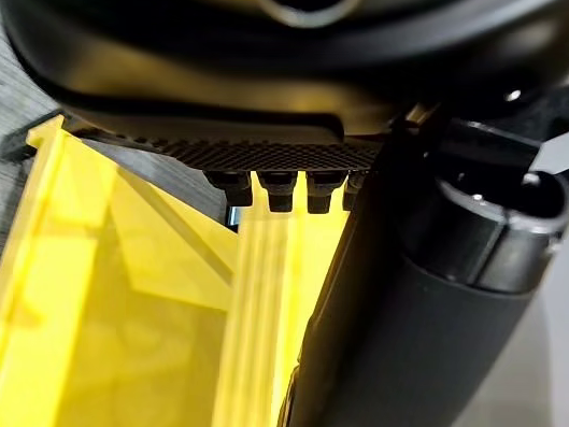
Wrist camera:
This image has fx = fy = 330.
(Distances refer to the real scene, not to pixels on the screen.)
Say how far the spot at (24, 232) is from the spot at (44, 394). Tell me briefly. Answer: My estimate is 0.204 metres.
Say how far the spot at (136, 199) is from the spot at (155, 312). Tell me briefly. Answer: My estimate is 0.196 metres.
Say how far the spot at (294, 400) is from the spot at (432, 355). Tell me briefly. Answer: My estimate is 0.046 metres.
Where along the depth axis is the spot at (294, 400), counting from the camera? Tell me briefly. Answer: It's about 0.093 metres away.
Can you tell me which is farther away, the spot at (24, 232) or the spot at (155, 312)? Tell me briefly. Answer: The spot at (155, 312) is farther.
which one closer to camera, the spot at (93, 155) or the spot at (44, 394)? Tell me briefly. Answer: The spot at (44, 394), by the look of it.
How far does the camera sit from the spot at (432, 355)? Tell me briefly. Answer: The spot at (432, 355) sits about 0.066 metres away.
